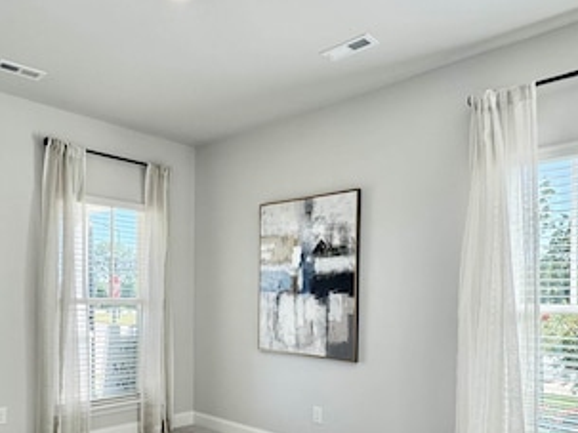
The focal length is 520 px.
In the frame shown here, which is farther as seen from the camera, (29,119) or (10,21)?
(29,119)

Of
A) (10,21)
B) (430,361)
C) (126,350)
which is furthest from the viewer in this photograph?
(126,350)

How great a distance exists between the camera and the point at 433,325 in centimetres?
349

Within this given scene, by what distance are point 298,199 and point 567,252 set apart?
6.33 ft

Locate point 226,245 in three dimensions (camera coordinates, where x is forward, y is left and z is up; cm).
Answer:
(486, 61, -29)

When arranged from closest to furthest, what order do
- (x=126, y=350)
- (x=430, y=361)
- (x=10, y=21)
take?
(x=10, y=21) → (x=430, y=361) → (x=126, y=350)

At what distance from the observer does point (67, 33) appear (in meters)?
3.01

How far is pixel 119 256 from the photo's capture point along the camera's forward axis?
441 centimetres

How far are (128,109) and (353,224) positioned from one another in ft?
6.51

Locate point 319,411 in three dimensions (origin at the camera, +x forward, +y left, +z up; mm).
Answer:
(3948, -224, -1521)

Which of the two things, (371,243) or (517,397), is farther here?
(371,243)

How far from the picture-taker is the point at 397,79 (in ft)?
12.7

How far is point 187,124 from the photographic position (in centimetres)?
462

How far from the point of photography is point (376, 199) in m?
3.90

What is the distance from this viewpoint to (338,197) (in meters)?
4.09

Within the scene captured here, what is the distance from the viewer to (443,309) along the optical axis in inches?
136

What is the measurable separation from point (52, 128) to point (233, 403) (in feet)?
9.22

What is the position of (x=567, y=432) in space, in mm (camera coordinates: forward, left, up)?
(2932, -1482, -1186)

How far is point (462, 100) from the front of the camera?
3590 millimetres

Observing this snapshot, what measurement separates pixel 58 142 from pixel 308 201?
201 centimetres

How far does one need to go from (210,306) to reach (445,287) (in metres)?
2.29

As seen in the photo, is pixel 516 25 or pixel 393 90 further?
pixel 393 90

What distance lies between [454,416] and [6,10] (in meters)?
3.45
